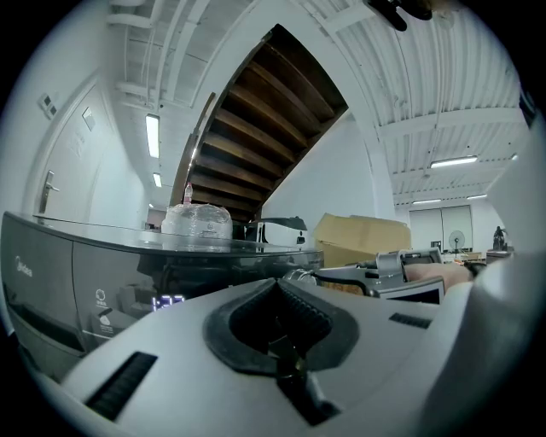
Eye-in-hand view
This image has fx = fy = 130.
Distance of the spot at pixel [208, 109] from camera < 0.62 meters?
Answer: nope
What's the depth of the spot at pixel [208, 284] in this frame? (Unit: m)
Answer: 0.119
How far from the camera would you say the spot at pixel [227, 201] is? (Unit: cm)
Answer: 195.7
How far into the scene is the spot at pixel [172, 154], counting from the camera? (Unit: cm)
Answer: 222.4
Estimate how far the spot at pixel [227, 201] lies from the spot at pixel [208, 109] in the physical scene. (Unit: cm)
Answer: 129.9
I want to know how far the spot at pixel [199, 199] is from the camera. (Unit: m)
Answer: 1.656
